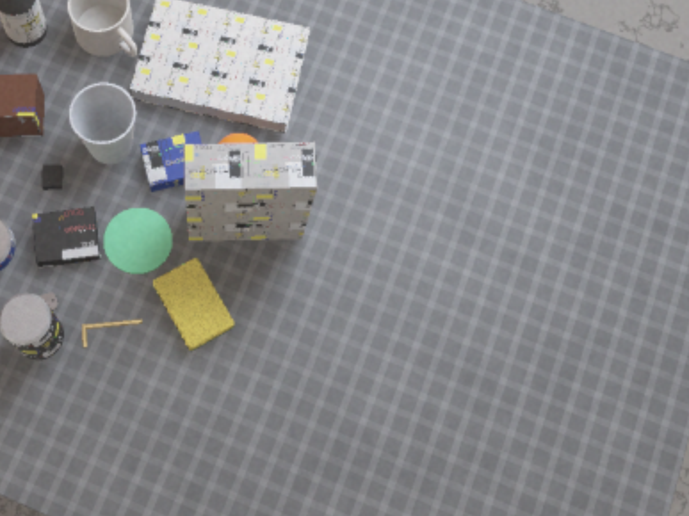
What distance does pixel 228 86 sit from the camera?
1.419 metres

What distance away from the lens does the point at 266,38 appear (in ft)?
4.745

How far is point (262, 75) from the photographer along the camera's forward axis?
1.430 meters

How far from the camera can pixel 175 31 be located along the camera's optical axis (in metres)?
1.432

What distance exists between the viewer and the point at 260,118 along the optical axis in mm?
1412

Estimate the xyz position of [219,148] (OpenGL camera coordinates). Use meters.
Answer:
(-0.151, 0.133, -1.192)

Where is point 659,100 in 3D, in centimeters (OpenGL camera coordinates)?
(46.4, 23.5, -153.2)

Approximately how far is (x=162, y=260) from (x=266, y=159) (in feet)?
0.867

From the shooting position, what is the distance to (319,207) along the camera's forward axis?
4.665 feet

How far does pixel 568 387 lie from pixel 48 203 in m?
0.760

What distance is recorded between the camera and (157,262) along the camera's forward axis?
1367 mm

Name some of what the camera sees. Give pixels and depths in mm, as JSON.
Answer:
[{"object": "can", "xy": [31, 326], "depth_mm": 1205}, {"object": "box", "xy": [166, 161], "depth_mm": 1381}]

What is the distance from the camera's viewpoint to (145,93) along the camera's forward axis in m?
1.405
